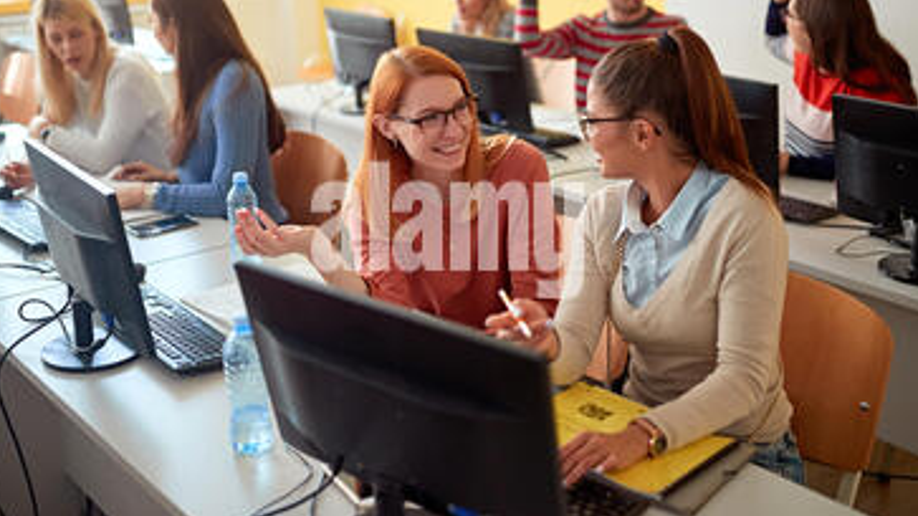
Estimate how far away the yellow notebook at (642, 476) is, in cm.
154.8
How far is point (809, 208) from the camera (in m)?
2.703
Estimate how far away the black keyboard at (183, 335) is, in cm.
193.8
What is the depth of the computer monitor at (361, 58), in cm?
394.8
